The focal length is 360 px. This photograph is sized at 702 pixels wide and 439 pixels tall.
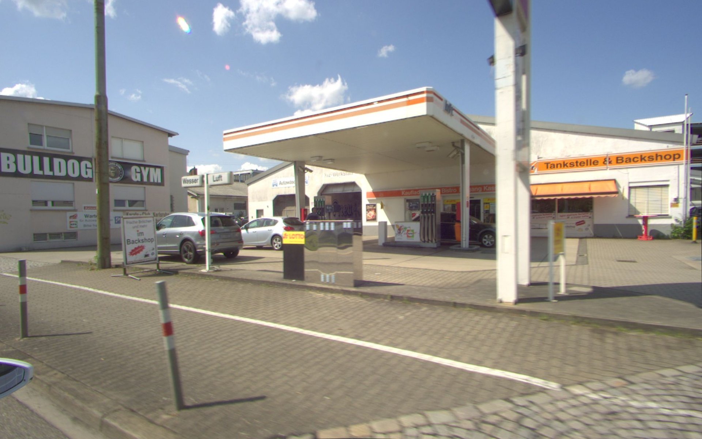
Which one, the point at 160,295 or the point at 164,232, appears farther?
the point at 164,232

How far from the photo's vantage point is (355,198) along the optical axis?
108ft

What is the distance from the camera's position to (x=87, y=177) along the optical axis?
21485 millimetres

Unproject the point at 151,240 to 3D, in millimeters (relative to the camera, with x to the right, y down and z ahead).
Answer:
(-5346, 356, 9597)

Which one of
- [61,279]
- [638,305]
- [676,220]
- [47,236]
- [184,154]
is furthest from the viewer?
[184,154]

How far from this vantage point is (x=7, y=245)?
18495 mm

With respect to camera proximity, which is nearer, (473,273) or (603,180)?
(473,273)

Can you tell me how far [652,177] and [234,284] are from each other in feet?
64.2

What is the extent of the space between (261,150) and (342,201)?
15818 mm

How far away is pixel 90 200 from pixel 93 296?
18.4 m

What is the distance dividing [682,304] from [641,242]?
44.1 feet

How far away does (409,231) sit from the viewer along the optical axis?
1564cm

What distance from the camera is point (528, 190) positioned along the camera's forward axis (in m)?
6.60

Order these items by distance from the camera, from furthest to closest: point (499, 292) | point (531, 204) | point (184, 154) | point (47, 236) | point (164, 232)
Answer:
point (184, 154) > point (47, 236) > point (164, 232) > point (531, 204) > point (499, 292)

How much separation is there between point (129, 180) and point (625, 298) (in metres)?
26.2

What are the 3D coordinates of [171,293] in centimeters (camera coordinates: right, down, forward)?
(-352, 127, 702)

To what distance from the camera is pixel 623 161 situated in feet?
57.8

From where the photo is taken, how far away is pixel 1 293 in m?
7.40

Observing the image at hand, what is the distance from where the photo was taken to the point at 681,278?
8174mm

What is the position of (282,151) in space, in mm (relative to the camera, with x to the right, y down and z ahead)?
(-3066, -3191, 15970)

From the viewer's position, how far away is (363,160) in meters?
19.0

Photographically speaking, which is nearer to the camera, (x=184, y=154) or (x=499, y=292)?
(x=499, y=292)

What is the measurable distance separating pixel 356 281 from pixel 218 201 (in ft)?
164
